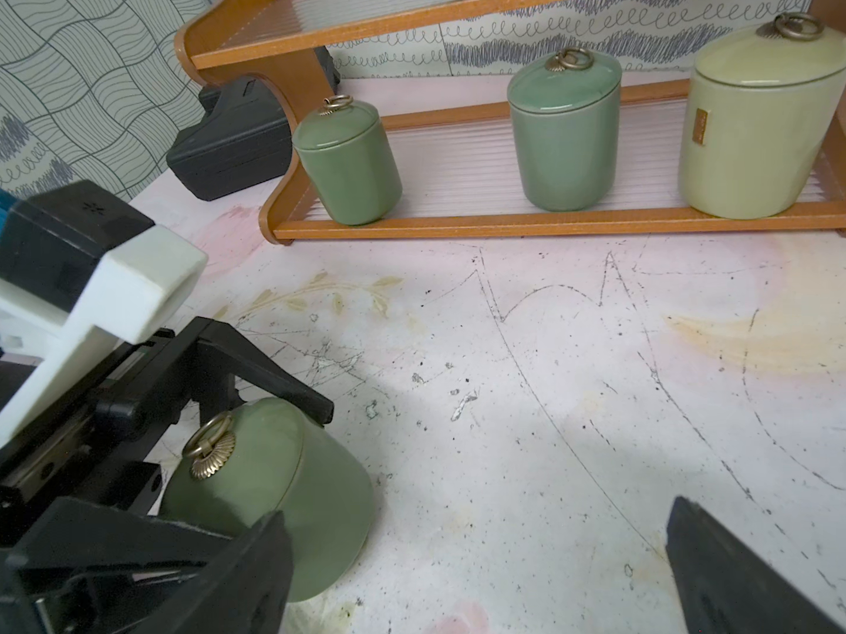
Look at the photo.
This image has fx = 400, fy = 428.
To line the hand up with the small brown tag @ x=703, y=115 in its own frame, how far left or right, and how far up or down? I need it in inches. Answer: 5.4 in to the right / 3.0 in up
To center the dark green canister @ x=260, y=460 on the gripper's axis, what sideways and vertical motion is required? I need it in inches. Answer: 3.9 in to the left / 2.0 in down
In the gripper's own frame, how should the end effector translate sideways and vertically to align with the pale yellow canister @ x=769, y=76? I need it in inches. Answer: 6.2 in to the right / 3.8 in up
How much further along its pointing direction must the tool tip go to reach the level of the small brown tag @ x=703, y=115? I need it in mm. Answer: 204 mm
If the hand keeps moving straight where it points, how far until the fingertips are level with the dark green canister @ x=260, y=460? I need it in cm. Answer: 6.7 cm
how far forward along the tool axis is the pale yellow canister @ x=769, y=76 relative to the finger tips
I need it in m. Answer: 0.181 m
